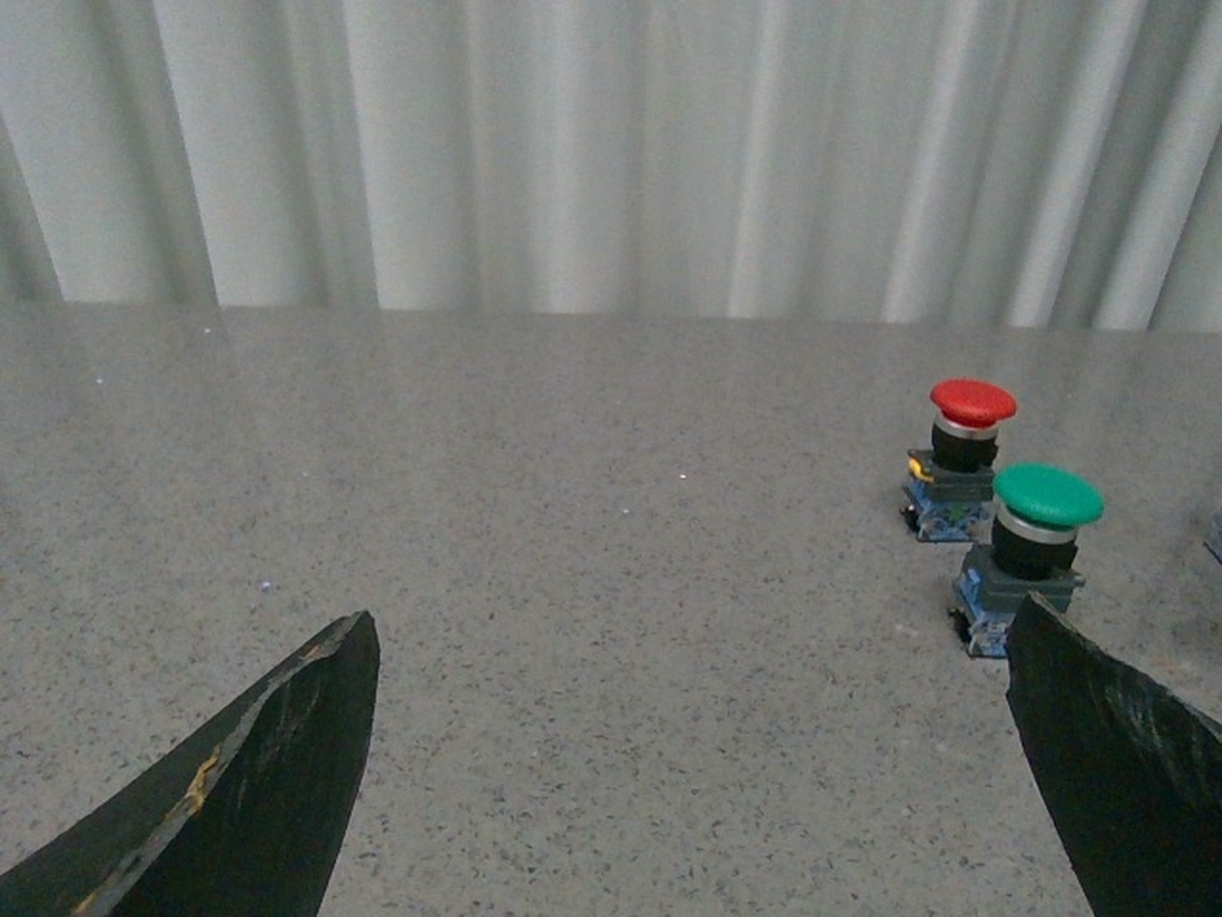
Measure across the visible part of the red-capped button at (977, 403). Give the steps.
Real span ≈ 3.7 cm
Edges: (934, 403), (1014, 403)
Apparent span = 1014 − 934 = 80 px
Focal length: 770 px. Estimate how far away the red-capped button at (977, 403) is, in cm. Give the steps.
Depth = focal length × real span / apparent span = 770 × 3.7 / 80 = 35.6 cm
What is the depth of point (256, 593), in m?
0.341
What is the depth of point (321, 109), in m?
0.628
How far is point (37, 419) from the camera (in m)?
0.495
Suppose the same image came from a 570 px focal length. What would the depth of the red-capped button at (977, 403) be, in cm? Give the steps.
Depth = focal length × real span / apparent span = 570 × 3.7 / 80 = 26.4 cm
